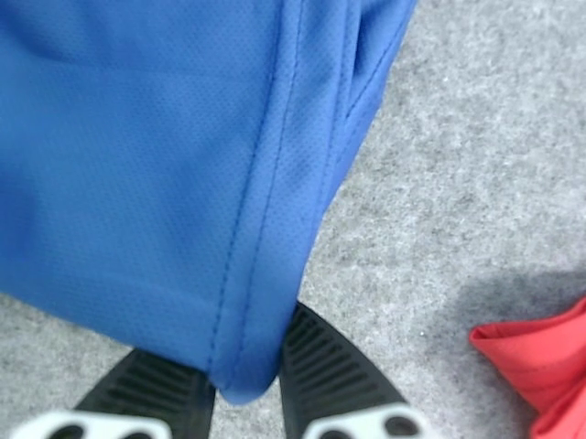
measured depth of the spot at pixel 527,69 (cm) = 14
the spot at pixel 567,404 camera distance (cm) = 12
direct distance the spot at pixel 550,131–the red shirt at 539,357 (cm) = 7
